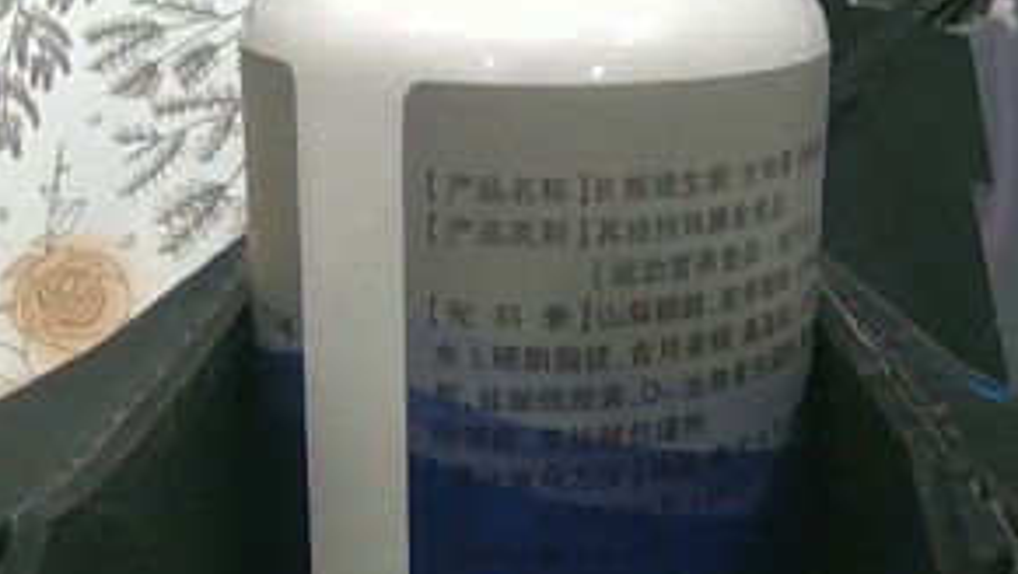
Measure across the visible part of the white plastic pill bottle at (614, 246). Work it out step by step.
True size ≈ 4.5 cm
Opposite edges: (250, 246), (816, 246)
Apparent size = 816 - 250 = 566 px
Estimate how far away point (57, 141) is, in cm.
34.3
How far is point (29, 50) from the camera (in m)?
0.357
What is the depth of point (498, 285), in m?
0.099
